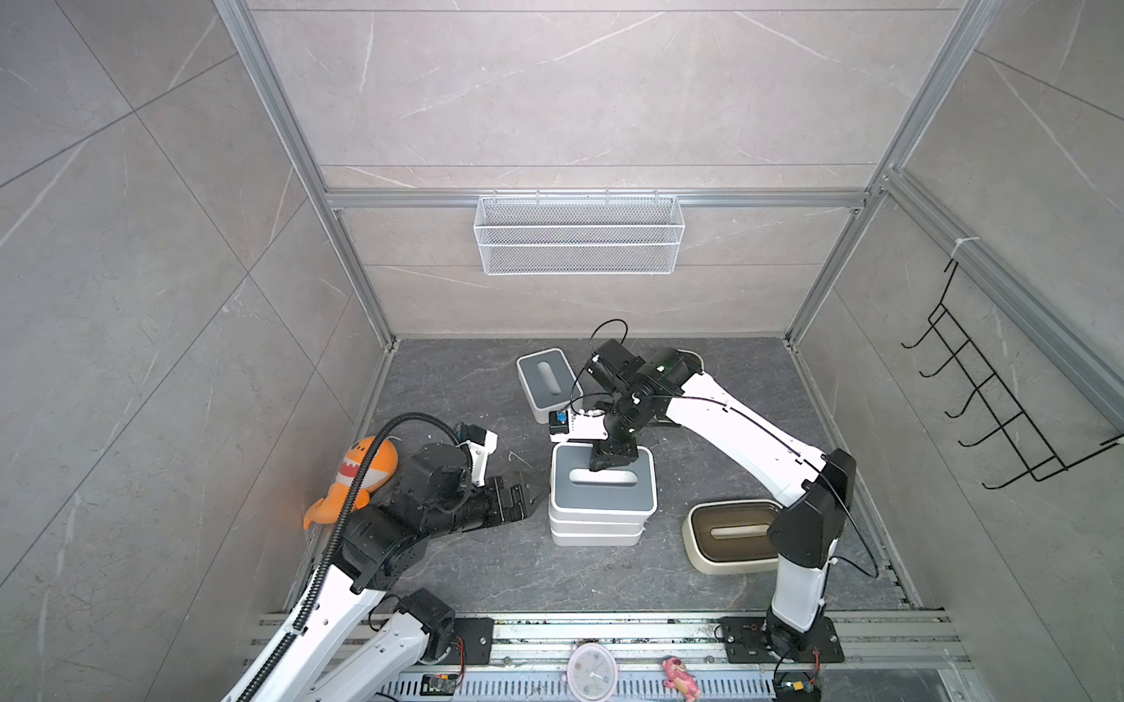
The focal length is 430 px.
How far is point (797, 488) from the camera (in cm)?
47.0
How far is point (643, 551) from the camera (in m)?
0.85
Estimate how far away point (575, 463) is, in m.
0.75
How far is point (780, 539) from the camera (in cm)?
51.1
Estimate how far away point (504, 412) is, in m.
1.07
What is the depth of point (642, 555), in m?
0.85
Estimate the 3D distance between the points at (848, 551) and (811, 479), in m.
0.55
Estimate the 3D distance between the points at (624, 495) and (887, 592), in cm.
55.5
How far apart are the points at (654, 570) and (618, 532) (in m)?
0.11
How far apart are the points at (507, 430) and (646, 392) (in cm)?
56.3
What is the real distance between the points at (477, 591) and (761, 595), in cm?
53.7
